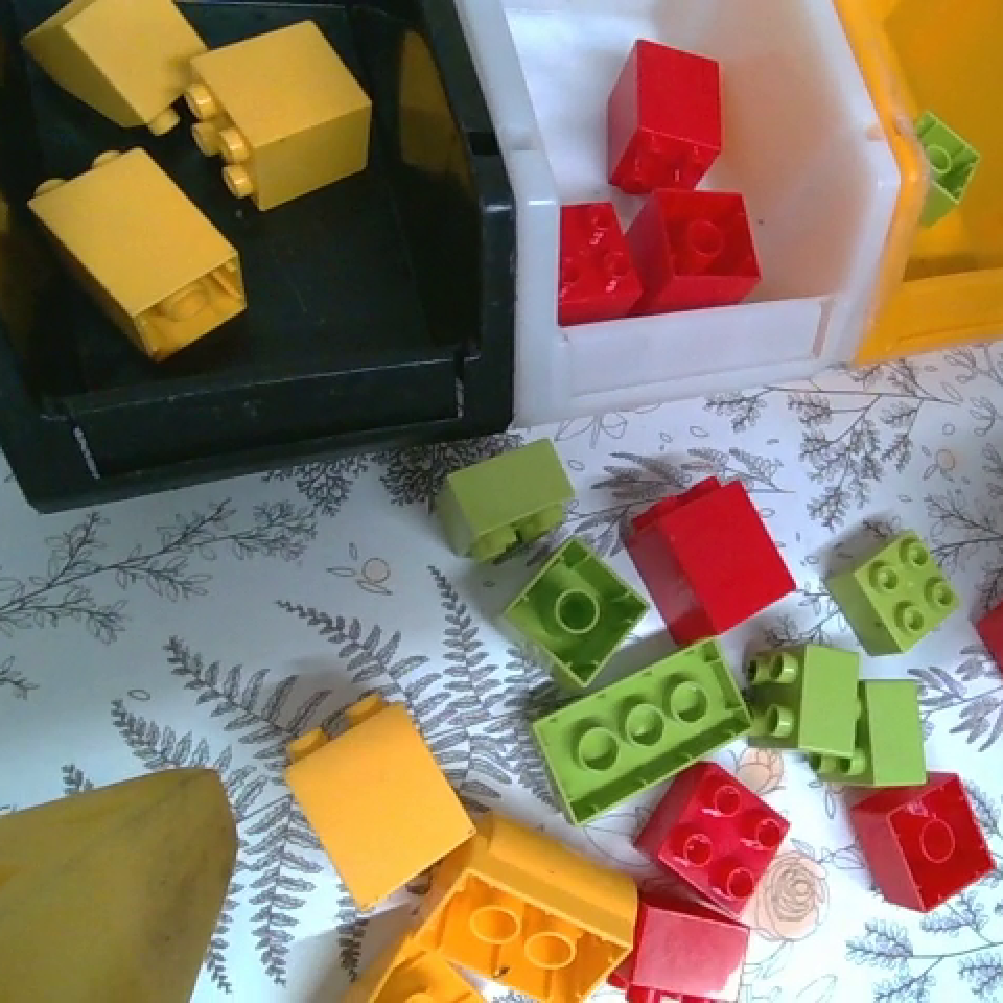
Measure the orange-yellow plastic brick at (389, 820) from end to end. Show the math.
Real size: about 3.8 cm
Opposite edges: (340, 736), (419, 872)
Size in the image = sqrt((419 - 340)^2 + (872 - 736)^2) = 157 px
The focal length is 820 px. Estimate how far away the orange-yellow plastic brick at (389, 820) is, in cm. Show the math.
Distance from the camera = focal length * real size / size in the image = 820 * 3.8 / 157 = 19.8 cm
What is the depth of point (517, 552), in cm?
25.5
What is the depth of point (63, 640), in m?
0.21
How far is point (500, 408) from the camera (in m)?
0.23
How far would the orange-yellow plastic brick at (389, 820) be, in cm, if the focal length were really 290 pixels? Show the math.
Distance from the camera = focal length * real size / size in the image = 290 * 3.8 / 157 = 7.0 cm
